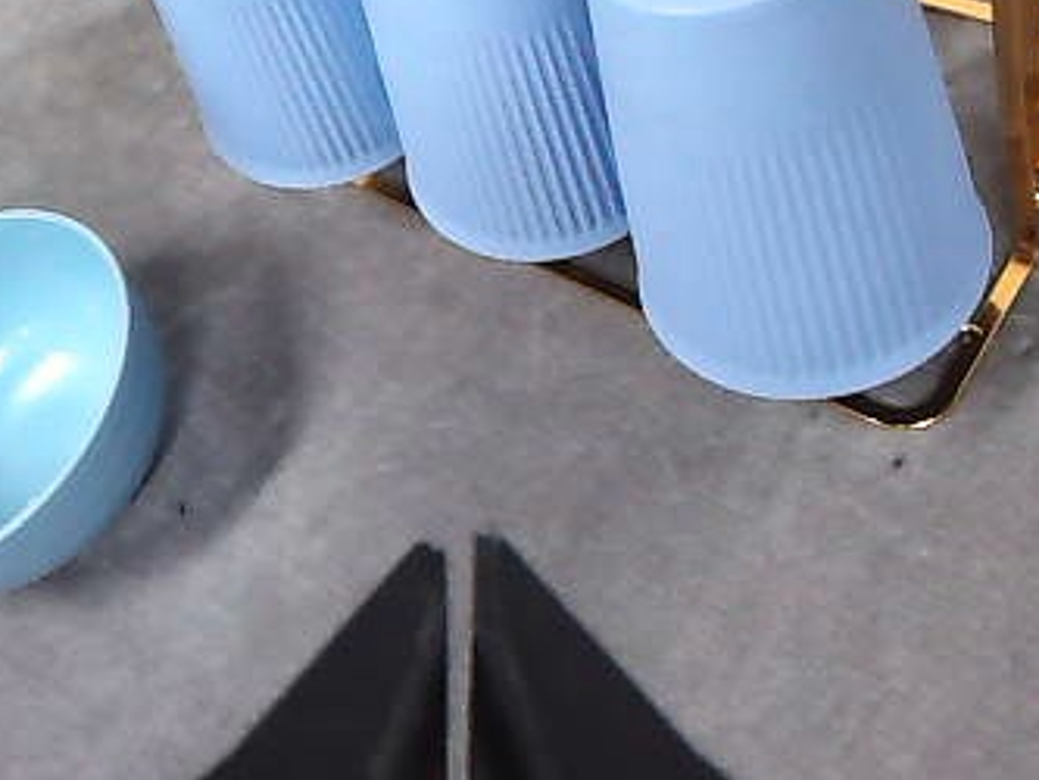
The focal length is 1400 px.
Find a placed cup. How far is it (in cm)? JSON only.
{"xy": [806, 210], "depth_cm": 27.4}
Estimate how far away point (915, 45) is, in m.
0.27
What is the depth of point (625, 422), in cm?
38.1
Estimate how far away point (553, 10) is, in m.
0.31
